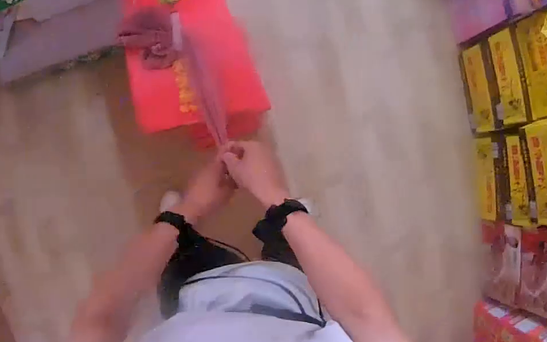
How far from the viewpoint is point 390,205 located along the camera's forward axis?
172.1 centimetres

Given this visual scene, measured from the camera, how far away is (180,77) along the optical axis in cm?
70.4

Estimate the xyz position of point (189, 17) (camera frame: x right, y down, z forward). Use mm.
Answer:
(-185, -329, 699)

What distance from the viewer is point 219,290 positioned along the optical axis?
48.5 centimetres

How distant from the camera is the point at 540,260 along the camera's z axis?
1.32 m

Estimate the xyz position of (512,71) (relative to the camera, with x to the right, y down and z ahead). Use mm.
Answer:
(1101, -416, 1300)

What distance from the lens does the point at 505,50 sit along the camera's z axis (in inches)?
51.97

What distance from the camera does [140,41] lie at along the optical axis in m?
0.69

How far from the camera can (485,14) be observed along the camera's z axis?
53.25 inches

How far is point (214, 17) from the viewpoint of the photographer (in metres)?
0.72

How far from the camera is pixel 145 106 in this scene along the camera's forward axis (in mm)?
698

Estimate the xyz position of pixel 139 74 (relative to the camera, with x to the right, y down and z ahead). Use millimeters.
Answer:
(-288, -199, 694)
